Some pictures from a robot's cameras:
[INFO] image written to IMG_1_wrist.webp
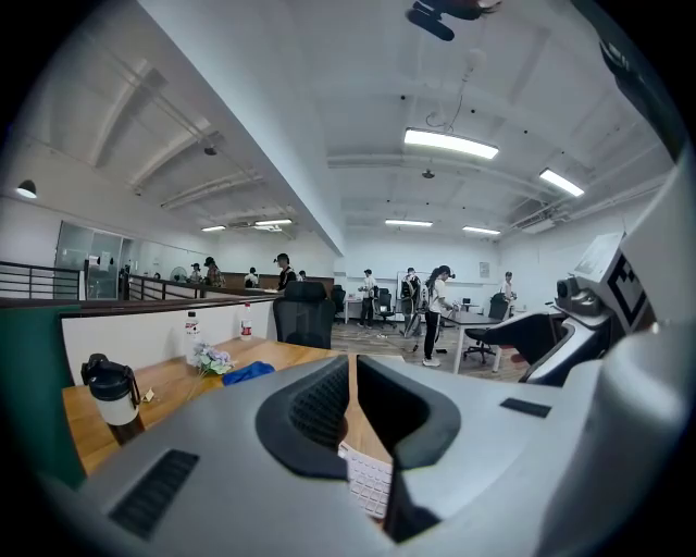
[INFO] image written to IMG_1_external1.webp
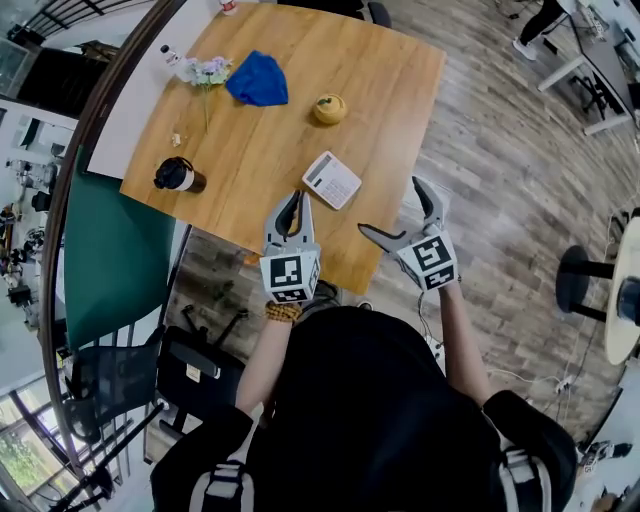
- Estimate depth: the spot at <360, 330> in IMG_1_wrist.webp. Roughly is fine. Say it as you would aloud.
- four hundred eleven centimetres
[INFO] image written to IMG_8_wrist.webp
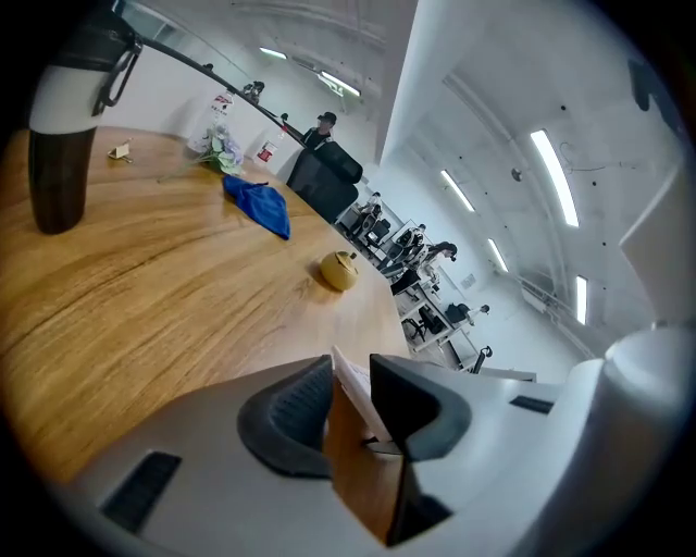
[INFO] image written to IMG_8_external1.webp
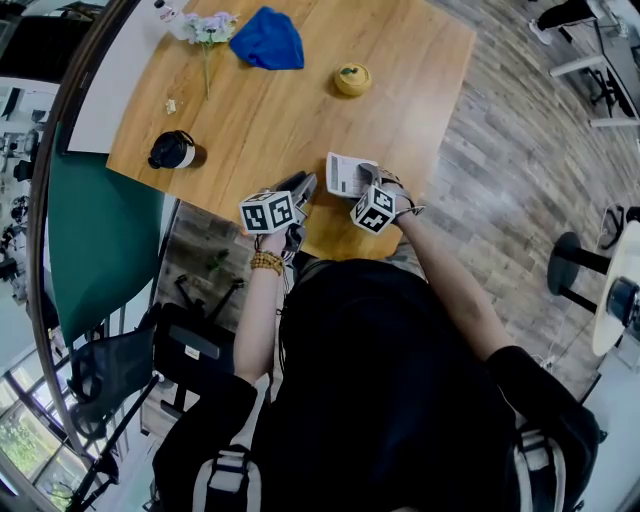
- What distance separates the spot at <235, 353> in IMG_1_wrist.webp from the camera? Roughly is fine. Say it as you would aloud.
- sixty-seven centimetres
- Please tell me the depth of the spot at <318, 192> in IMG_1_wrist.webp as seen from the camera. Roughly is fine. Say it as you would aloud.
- two hundred thirty-eight centimetres
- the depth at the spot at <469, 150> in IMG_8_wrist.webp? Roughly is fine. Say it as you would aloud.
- two hundred twenty-seven centimetres
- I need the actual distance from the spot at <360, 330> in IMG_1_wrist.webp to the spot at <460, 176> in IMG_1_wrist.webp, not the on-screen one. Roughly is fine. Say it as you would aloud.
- four hundred seven centimetres
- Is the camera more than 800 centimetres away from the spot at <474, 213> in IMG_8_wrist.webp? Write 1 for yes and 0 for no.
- 0
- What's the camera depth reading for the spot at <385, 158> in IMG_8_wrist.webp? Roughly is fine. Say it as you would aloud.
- three hundred forty-seven centimetres
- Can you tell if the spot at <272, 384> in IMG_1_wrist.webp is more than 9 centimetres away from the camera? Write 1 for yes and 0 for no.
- 0
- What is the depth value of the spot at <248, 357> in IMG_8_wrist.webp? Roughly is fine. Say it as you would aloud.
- fourteen centimetres
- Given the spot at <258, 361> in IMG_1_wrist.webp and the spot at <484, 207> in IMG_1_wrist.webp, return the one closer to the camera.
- the spot at <258, 361> in IMG_1_wrist.webp
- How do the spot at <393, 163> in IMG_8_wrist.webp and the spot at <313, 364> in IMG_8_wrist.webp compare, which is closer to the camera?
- the spot at <313, 364> in IMG_8_wrist.webp
